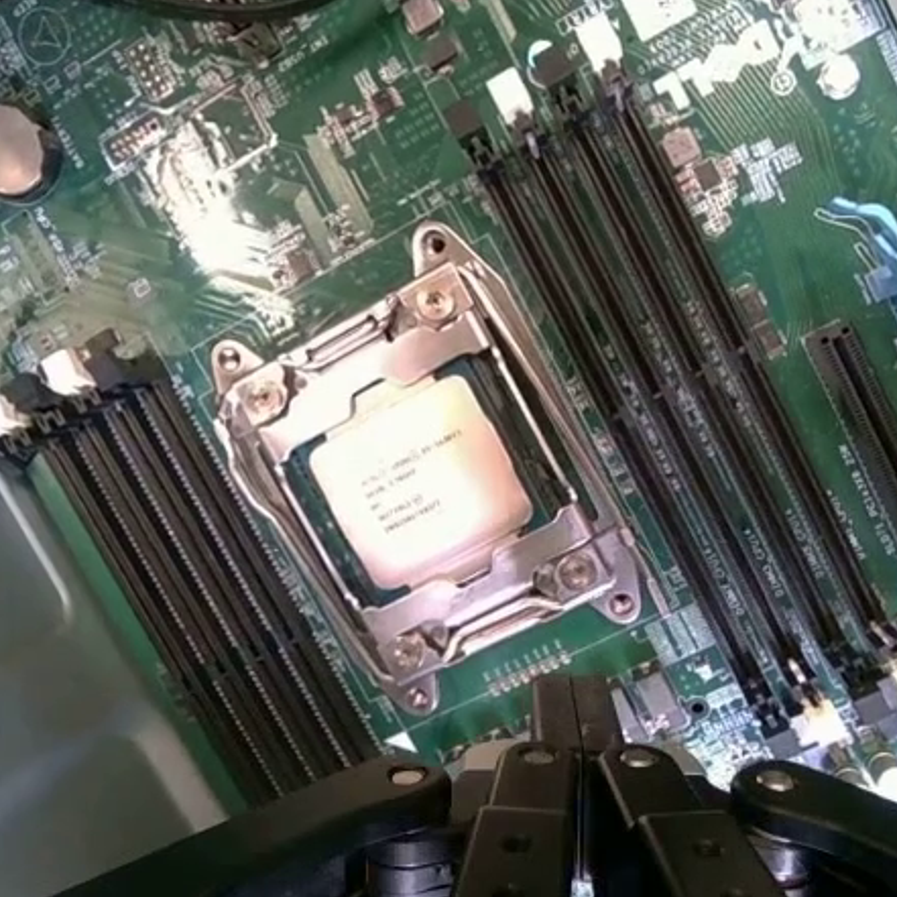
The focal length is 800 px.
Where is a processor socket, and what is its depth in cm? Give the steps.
Location: (415, 452)
Endpoints: (289, 548), (566, 402)
Size in the image = √((566 − 289)² + (548 − 402)²) = 313 px
True size ≈ 7.6 cm
Distance from the camera = focal length × true size ÷ size in the image = 800 × 7.6 ÷ 313 = 19.4 cm
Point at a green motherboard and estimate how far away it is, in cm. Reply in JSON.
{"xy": [253, 173], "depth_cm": 18.6}
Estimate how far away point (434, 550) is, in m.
0.19
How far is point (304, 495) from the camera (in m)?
0.19
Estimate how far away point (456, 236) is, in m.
0.18
